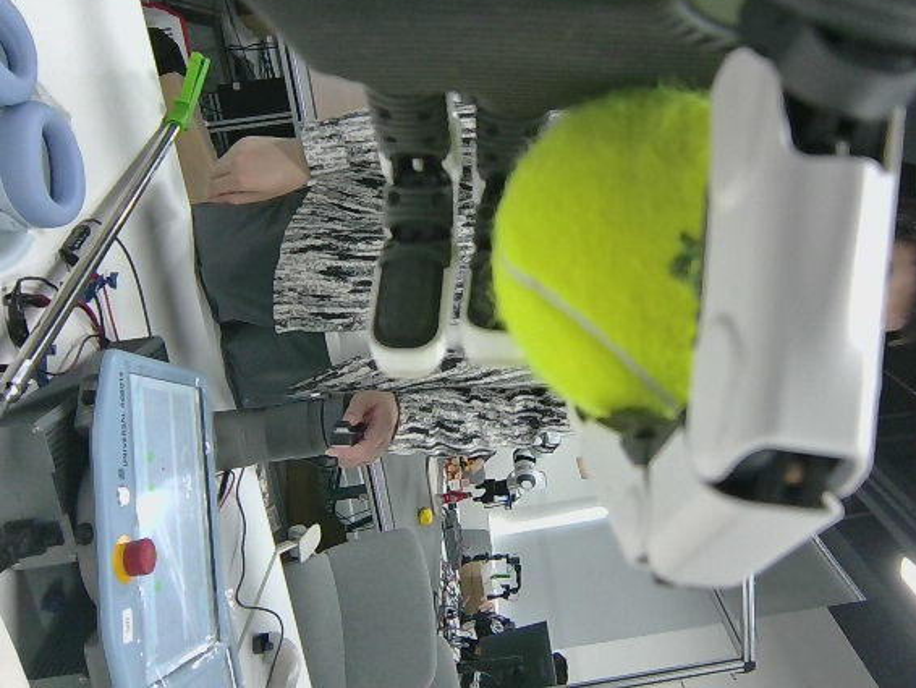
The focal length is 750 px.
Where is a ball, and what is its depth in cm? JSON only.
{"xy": [599, 230], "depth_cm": 10.4}
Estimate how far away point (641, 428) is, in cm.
10.3
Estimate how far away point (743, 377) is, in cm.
7.3
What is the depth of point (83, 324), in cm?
77.7
